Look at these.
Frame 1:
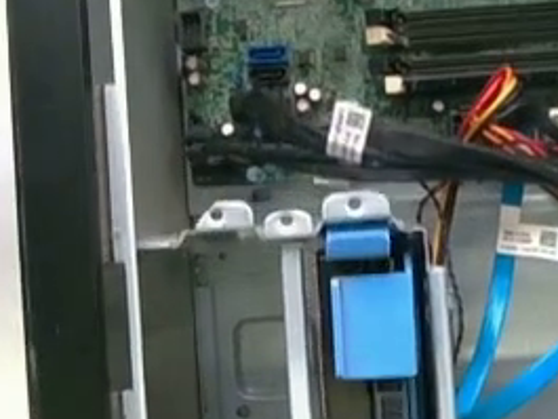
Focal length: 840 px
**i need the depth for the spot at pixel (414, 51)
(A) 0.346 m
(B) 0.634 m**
A

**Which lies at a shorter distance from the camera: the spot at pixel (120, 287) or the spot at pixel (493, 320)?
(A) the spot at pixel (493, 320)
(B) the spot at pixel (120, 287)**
B

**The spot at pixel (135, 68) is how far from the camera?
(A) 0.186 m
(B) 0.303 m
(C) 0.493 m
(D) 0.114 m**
B

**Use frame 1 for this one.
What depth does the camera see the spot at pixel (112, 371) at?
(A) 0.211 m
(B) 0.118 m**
A

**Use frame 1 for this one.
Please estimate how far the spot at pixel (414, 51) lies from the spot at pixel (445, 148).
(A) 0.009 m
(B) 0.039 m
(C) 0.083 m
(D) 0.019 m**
C

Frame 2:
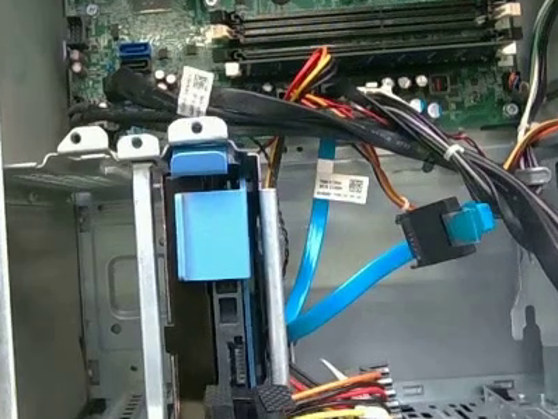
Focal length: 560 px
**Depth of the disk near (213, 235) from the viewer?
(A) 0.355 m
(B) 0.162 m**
B

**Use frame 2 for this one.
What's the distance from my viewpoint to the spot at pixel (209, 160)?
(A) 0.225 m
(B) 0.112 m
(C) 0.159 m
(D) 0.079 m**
C

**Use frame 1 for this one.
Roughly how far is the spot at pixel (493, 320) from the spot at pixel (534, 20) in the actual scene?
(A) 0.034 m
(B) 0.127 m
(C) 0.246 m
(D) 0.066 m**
B

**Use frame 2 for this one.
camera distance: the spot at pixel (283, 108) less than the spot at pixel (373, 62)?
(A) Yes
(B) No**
A

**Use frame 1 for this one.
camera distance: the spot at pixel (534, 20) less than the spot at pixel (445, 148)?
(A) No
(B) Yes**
A

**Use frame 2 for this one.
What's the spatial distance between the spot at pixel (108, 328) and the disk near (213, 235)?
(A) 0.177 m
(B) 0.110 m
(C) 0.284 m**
A

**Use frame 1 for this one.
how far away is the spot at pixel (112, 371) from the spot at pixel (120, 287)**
0.021 m

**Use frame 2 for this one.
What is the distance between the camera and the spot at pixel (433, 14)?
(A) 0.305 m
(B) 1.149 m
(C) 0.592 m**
A

